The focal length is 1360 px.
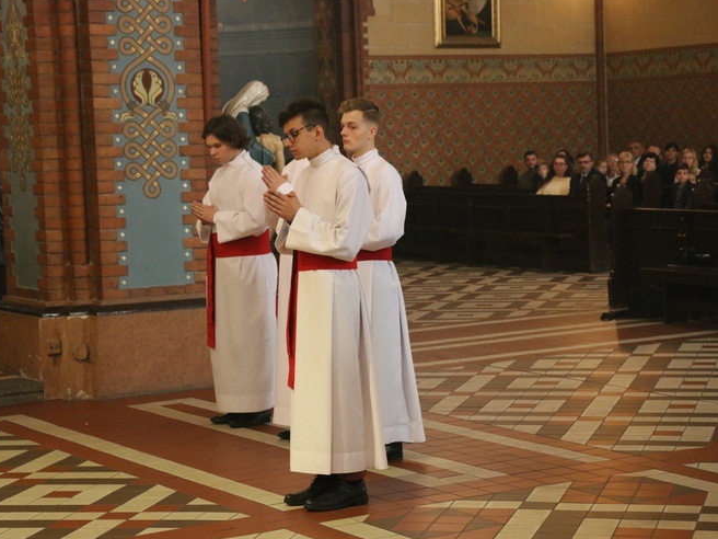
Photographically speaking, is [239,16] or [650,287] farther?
[239,16]

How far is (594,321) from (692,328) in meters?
0.88

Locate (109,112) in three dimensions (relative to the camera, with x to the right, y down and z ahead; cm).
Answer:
(-159, -100, 872)

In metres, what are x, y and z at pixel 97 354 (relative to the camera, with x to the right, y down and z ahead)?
(-1.67, 0.54, 8.74)

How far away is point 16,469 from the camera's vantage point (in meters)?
6.90

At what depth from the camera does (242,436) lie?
754cm

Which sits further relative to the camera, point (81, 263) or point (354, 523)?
point (81, 263)

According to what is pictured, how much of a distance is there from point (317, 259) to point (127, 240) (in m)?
3.37

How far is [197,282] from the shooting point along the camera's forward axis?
360 inches

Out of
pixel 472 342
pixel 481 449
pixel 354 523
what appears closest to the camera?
pixel 354 523

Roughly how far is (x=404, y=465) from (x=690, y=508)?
1538 mm

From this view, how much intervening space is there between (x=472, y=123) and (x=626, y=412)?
12939 millimetres

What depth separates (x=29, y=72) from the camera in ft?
29.2

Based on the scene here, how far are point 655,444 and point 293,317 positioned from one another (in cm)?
211

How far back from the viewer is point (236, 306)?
25.6 feet

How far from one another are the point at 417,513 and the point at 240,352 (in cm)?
234

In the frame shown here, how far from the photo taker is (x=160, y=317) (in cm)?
891

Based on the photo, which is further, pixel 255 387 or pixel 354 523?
pixel 255 387

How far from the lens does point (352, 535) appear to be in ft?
17.8

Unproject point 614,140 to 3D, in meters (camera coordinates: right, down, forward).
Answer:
(3.92, -1.97, 20.87)

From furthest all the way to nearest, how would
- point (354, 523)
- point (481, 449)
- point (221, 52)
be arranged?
point (221, 52)
point (481, 449)
point (354, 523)

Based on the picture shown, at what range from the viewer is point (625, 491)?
19.5ft

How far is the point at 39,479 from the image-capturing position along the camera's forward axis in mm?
6655
